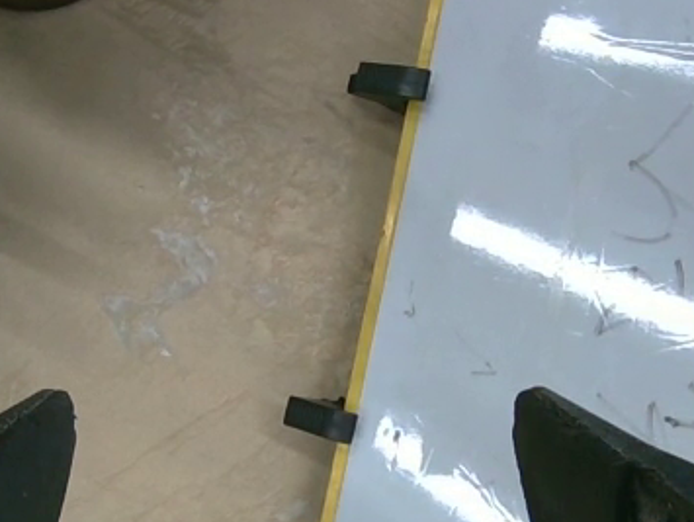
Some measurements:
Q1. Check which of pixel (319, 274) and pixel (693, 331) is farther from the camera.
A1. Probably pixel (319, 274).

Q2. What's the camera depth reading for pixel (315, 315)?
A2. Looks like 35.2 centimetres.

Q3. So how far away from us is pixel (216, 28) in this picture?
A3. I'd estimate 34.3 centimetres.

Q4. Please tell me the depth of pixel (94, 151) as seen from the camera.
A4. It's about 32.6 centimetres away.

